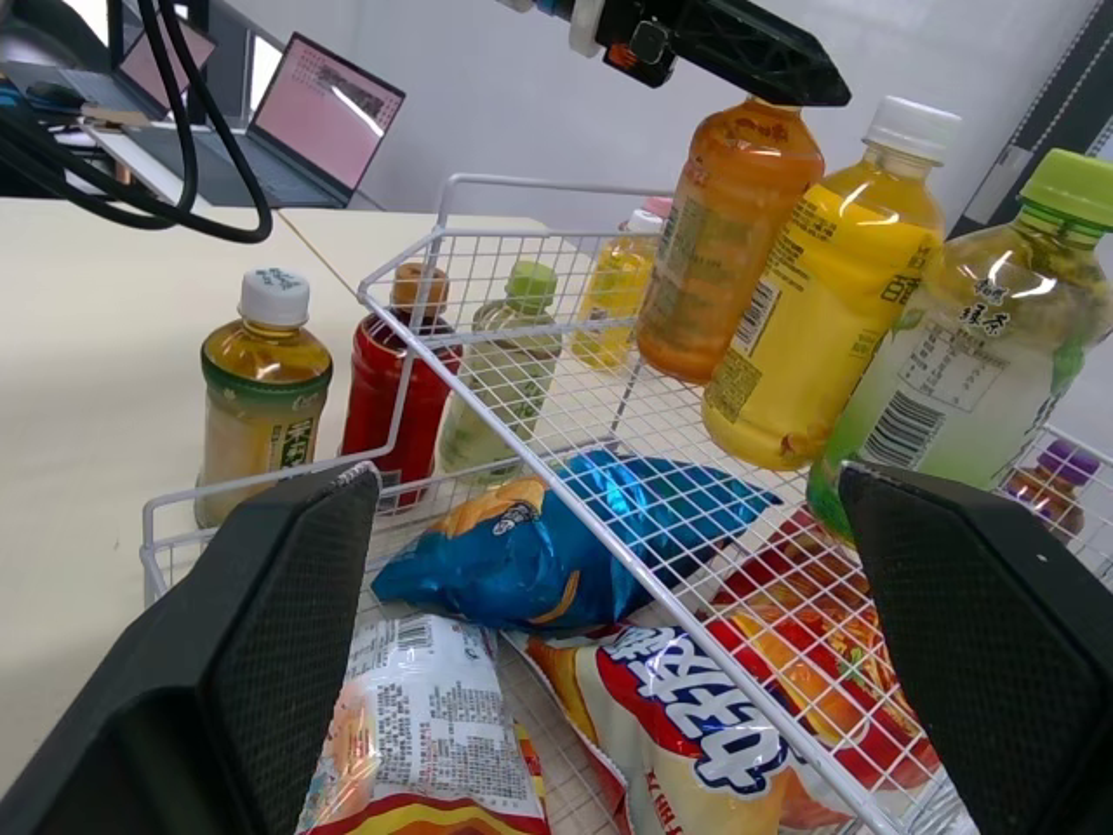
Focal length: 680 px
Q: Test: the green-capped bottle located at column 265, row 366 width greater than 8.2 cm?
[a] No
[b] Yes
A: [a]
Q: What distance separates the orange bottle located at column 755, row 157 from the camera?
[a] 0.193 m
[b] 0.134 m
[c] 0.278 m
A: [c]
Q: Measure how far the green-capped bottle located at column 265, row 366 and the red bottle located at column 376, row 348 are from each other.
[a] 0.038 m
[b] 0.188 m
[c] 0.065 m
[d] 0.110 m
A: [c]
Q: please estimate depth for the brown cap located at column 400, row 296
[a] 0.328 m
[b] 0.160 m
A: [a]
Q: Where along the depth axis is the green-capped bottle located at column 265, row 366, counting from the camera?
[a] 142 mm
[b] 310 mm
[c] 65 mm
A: [b]
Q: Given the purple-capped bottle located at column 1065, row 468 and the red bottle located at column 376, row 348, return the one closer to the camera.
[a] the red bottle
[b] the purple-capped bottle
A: [a]
